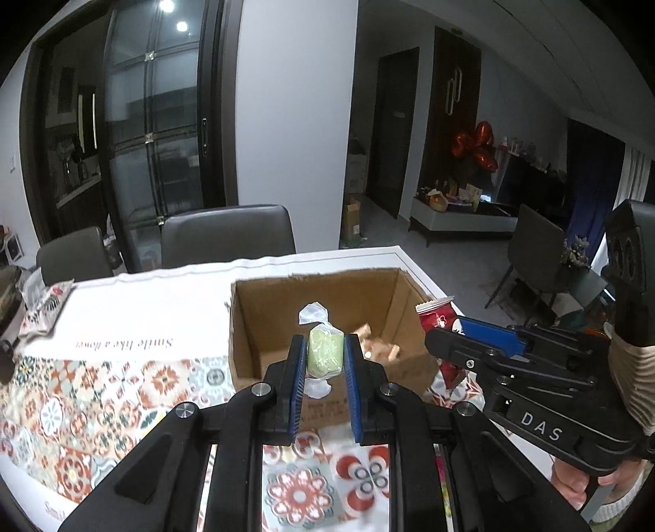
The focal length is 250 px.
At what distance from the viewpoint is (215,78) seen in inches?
34.92

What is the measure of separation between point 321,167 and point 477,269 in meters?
1.741

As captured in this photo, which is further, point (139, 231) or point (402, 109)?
point (402, 109)

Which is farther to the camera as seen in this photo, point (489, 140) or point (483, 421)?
point (489, 140)

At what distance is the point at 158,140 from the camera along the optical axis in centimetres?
99.9

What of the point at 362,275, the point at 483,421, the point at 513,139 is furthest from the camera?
the point at 513,139

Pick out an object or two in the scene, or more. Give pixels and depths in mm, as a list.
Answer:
- tabletop (135, 287): 502 mm
- open cardboard box (328, 295): 344 mm
- green candy (324, 354): 115 mm

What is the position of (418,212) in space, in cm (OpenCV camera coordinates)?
(94.8, -67.0, 236.6)

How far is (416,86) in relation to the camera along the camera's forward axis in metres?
1.927

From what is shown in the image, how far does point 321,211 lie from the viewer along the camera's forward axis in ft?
4.719

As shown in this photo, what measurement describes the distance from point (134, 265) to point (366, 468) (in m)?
1.763

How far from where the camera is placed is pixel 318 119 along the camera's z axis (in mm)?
1114

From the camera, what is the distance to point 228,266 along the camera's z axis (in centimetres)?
59.4

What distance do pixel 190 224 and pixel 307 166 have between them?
0.847m

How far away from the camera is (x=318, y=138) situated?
117.7cm

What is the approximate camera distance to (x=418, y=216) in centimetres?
239.1

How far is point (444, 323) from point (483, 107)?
3034 millimetres

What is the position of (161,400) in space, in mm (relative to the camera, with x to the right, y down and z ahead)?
(-251, 189, 296)
